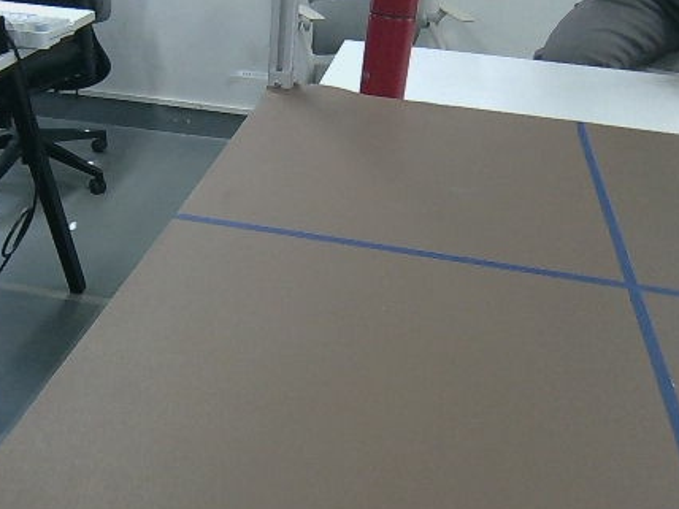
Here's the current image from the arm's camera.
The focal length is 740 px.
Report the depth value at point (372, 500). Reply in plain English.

Roughly 17.1 inches.

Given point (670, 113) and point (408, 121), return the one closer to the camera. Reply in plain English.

Pretty sure it's point (408, 121).

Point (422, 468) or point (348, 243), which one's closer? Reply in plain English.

Point (422, 468) is closer.

